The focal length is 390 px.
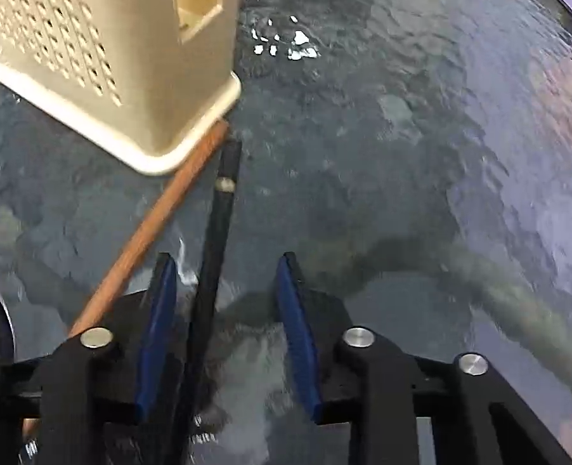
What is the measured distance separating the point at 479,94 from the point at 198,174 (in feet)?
0.529

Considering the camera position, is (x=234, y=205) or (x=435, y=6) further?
(x=435, y=6)

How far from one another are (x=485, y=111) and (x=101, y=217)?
0.198 metres

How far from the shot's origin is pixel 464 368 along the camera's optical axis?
76 mm

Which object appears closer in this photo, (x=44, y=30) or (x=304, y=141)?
(x=44, y=30)

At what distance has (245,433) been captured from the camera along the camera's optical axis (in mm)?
116

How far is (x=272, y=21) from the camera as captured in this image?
194 millimetres

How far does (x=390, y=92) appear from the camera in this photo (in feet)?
0.599

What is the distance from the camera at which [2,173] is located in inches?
5.35

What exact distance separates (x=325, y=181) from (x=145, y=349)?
0.101m

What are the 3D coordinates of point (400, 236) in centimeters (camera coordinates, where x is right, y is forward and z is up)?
(4.6, 15.1, -0.3)

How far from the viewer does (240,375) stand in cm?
12.3

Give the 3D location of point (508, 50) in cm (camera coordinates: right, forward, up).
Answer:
(16.2, 21.9, 11.6)

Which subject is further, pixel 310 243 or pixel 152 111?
pixel 310 243

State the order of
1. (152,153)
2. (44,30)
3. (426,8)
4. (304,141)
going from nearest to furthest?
1. (44,30)
2. (152,153)
3. (304,141)
4. (426,8)

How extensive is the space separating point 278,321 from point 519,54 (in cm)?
24.2

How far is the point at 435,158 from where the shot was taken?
16.9cm

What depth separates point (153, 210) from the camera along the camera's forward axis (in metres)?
0.134

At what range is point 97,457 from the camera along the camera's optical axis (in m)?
0.052

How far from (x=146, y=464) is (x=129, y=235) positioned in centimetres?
8.3

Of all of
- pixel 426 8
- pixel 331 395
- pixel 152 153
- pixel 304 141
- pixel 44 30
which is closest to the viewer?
pixel 331 395

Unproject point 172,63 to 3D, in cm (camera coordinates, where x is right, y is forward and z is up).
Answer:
(-3.4, 10.7, 5.1)

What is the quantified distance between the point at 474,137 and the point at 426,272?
0.264 feet
